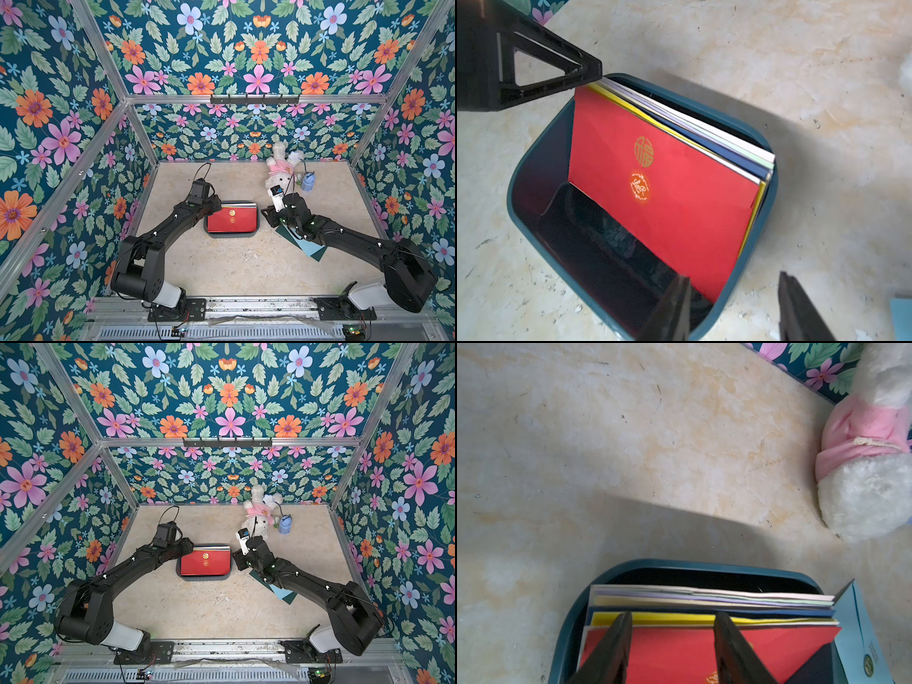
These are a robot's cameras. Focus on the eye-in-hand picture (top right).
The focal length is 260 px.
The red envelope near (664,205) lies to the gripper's left.
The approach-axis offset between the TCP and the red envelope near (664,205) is 4.4 inches.
